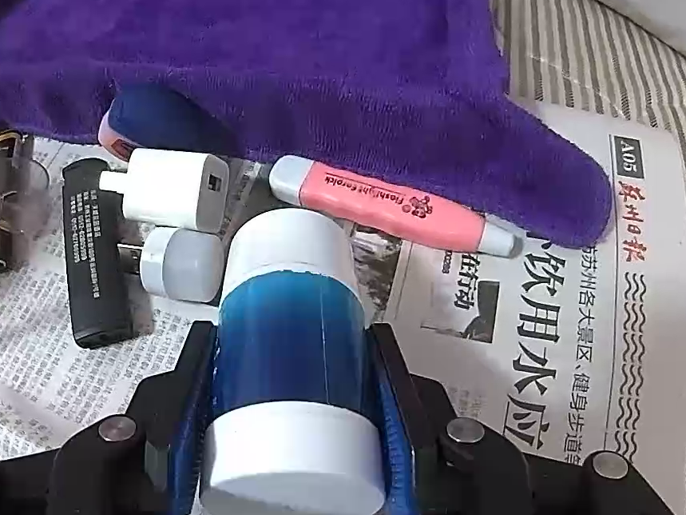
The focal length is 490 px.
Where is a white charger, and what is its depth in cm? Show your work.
Location: (173, 187)
Edges: (158, 225), (169, 151)
Size in pixels = √((169 - 158)² + (225 - 151)²) = 75 px
Real size ≈ 2.5 cm
Distance = focal length · real size / size in pixels = 490 · 2.5 / 75 = 16.3 cm
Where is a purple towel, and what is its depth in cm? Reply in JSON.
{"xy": [234, 3], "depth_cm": 25.3}
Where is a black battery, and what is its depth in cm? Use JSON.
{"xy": [93, 254], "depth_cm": 16.3}
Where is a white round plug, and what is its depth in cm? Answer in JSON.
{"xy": [182, 263], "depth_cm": 14.9}
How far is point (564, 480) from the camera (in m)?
0.07
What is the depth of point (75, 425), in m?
0.14
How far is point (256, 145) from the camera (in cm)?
18.4
